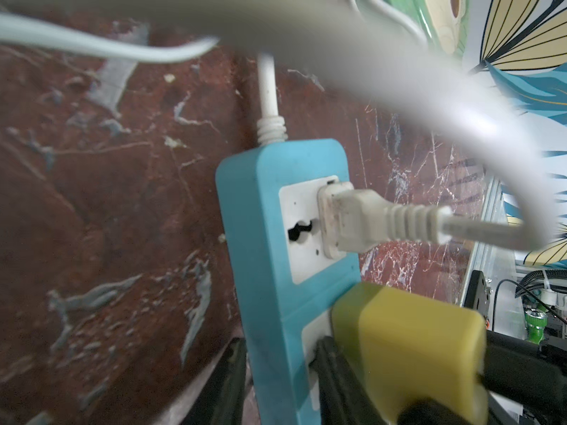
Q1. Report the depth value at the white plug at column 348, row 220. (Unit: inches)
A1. 3.5 inches

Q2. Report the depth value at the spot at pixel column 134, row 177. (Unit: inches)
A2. 3.2 inches

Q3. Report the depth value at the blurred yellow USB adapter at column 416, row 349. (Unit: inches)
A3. 2.9 inches

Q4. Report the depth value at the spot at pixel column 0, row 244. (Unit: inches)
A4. 2.4 inches

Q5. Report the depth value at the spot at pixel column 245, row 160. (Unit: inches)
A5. 3.2 inches

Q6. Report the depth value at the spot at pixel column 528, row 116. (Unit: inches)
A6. 14.6 inches

